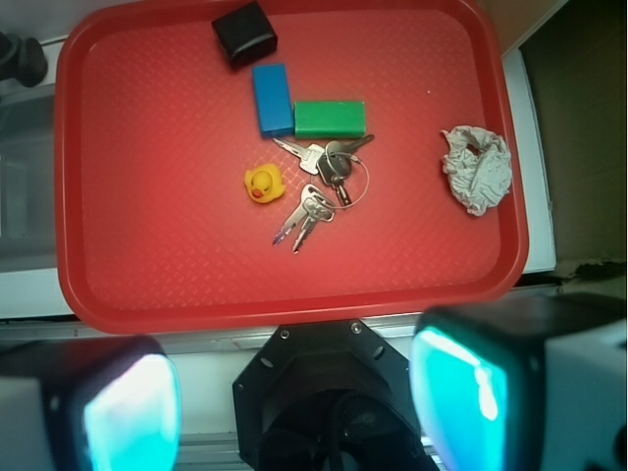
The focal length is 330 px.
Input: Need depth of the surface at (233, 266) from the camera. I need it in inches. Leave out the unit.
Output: 11.4
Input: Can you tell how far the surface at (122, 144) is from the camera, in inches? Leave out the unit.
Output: 11.6
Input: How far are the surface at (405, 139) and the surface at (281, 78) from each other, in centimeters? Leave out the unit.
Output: 12.8
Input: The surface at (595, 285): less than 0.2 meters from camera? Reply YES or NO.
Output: NO.
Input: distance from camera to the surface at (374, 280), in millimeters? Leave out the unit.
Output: 290
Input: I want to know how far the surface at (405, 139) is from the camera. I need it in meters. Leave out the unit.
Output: 0.297
